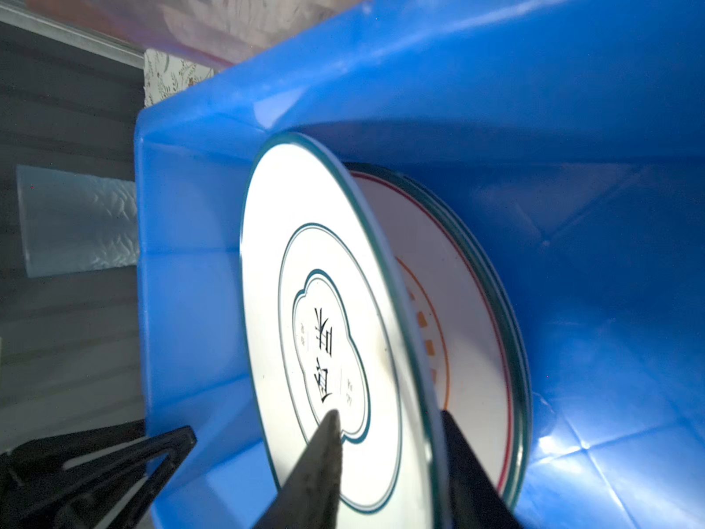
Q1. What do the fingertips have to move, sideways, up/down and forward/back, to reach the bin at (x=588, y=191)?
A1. 3.1in to the right, 2.3in up and 2.0in forward to reach the bin.

